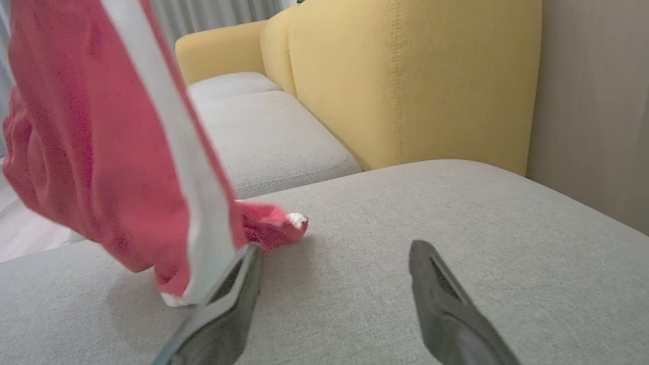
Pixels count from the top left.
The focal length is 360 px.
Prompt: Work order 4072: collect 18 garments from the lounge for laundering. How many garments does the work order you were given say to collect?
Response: The work order says to collect 18 garments.

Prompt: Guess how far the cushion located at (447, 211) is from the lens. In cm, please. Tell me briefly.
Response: The cushion located at (447, 211) has a depth from the camera of 37.2cm.

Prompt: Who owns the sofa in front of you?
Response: Can't tell from the photo

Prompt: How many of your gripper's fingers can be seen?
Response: Two gripper fingers can be seen.

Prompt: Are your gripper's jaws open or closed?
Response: Open

